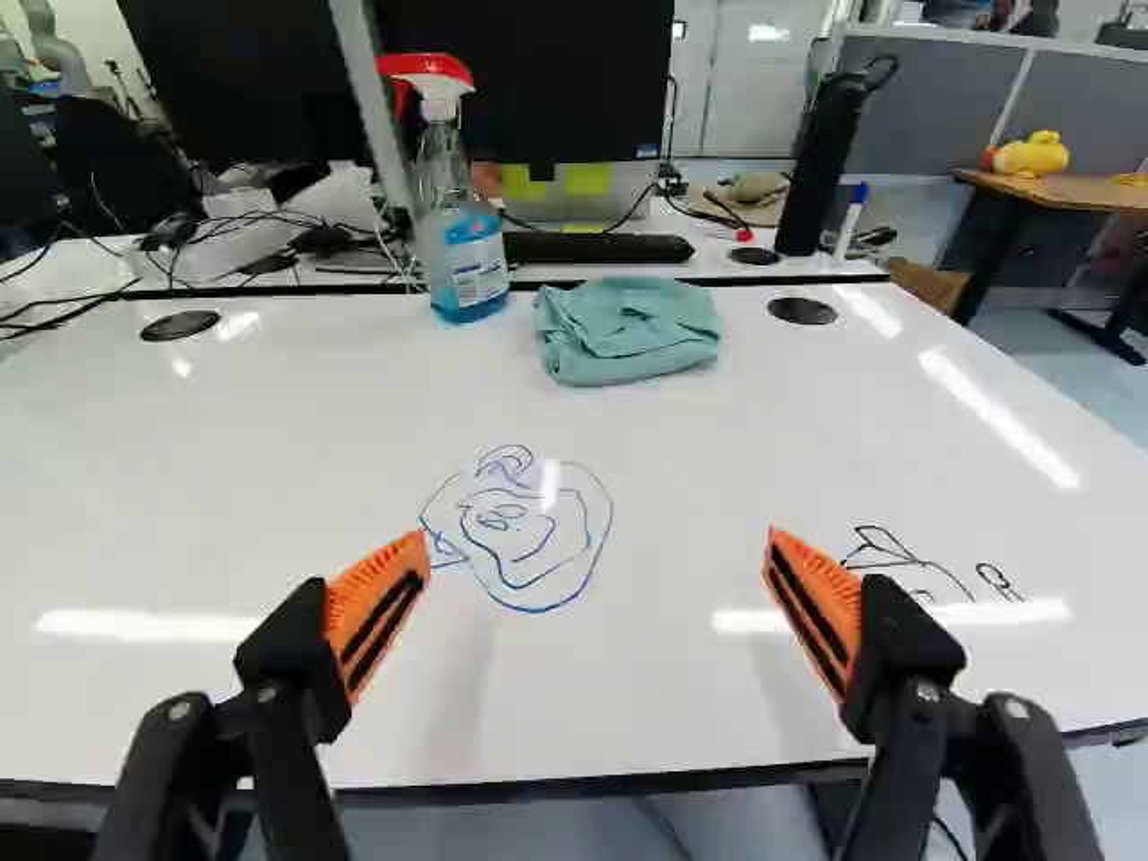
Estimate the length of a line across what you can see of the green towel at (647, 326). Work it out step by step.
Physical size ≈ 22.2 cm
Edge pixels: (539, 340), (720, 317)
Apparent size = sqrt((720 - 539)^2 + (340 - 317)^2) = 182 px
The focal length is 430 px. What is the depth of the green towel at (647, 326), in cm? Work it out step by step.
Depth = focal length * physical size / apparent size = 430 * 22.2 / 182 = 52.5 cm
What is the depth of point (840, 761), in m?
0.197
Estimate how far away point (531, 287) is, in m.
0.670
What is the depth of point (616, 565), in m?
0.278
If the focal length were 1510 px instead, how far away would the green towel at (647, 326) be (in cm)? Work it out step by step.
Depth = focal length * physical size / apparent size = 1510 * 22.2 / 182 = 184.2 cm
